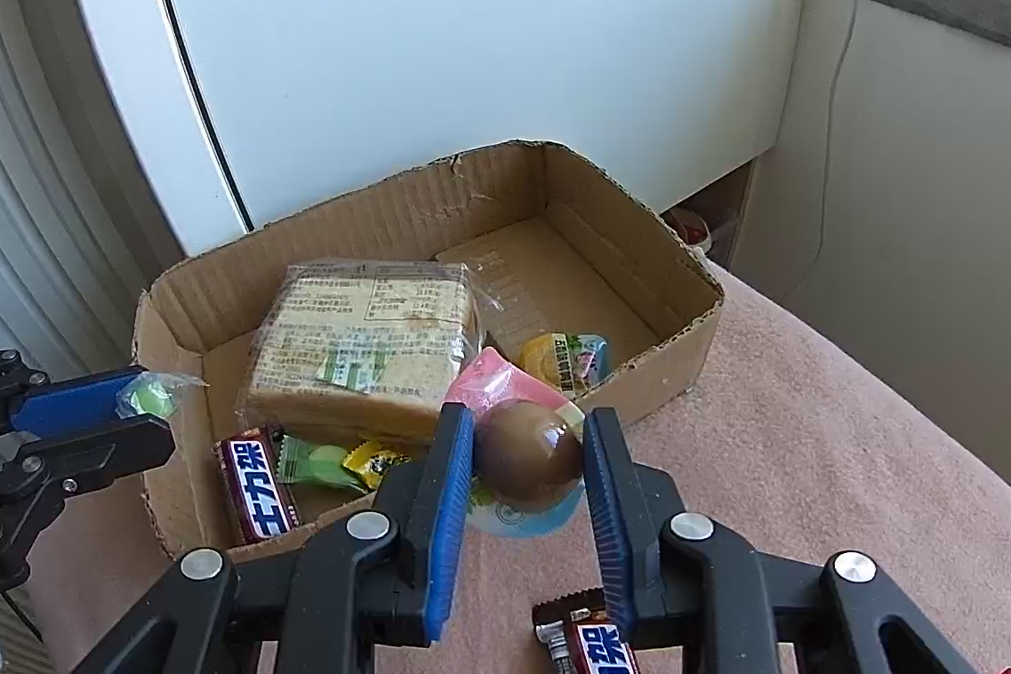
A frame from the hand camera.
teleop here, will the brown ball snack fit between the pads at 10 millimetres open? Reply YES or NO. NO
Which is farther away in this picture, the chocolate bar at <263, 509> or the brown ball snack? the chocolate bar
